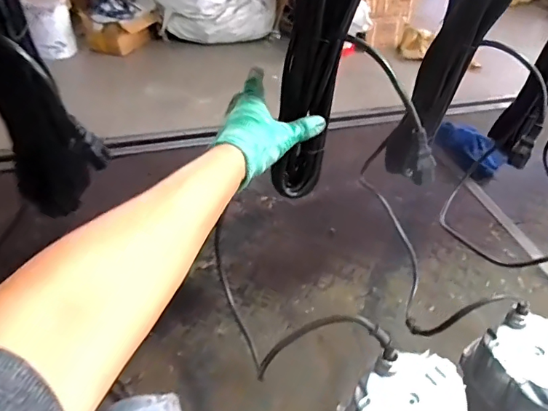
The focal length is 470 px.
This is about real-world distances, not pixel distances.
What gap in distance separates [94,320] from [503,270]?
919 millimetres

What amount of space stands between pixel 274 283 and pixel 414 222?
0.46 metres

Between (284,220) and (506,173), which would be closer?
(284,220)

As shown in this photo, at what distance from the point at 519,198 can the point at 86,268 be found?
120.5cm

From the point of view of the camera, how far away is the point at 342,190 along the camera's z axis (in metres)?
1.18

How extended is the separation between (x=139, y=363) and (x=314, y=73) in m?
0.61

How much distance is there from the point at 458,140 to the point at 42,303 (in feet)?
4.05

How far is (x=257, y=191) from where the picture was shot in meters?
1.19

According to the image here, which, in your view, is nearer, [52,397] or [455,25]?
[52,397]

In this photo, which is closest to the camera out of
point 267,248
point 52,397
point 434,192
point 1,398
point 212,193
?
point 1,398

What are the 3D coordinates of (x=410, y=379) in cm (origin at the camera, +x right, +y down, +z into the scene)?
(15.1, 18.9, 50.2)

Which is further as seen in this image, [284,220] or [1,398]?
[284,220]

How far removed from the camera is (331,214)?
3.773ft

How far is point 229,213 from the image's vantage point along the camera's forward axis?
1.12 metres

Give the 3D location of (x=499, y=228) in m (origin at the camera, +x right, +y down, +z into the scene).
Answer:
(0.580, 0.059, 1.141)

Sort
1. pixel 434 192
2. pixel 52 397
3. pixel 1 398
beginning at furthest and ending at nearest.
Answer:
pixel 434 192
pixel 52 397
pixel 1 398

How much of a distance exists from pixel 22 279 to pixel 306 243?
2.626 ft

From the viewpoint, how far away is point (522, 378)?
50.0 centimetres

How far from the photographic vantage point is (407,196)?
4.027 feet

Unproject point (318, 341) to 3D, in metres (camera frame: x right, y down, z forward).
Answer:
(0.083, 0.240, 0.840)

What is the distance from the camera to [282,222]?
1135mm

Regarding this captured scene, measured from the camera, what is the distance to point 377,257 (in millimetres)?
1042

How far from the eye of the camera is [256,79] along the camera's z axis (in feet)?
1.93
